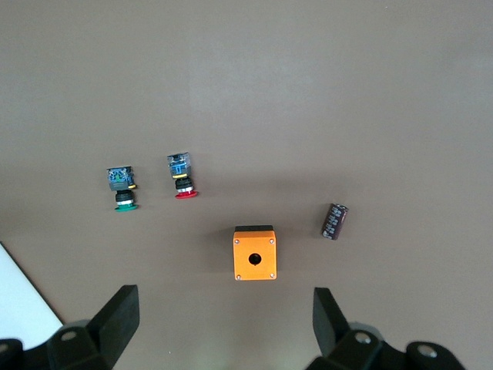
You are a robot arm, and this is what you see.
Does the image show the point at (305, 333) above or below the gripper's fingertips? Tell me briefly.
In the image, the point at (305, 333) is below the gripper's fingertips.
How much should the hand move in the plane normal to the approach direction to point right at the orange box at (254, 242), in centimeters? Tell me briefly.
It's 2.4cm to the right and 7.5cm down.
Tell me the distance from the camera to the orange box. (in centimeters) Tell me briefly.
The orange box sits 50.6cm from the camera.
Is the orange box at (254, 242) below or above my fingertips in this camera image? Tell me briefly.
The orange box at (254, 242) appears above the fingertips in the camera image.
